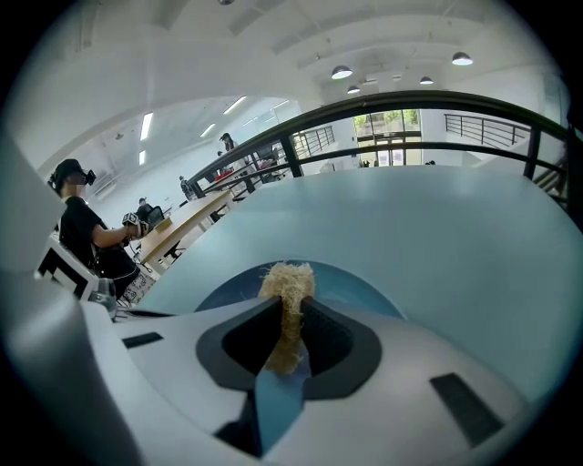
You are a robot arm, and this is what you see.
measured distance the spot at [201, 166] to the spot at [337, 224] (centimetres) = 683.6
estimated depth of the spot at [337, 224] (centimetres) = 25.1
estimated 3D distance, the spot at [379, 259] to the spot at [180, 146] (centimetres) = 686.9
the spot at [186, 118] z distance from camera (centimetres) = 332.2
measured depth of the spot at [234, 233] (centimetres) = 36.1
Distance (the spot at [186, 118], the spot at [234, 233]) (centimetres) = 605.1
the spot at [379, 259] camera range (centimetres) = 16.1
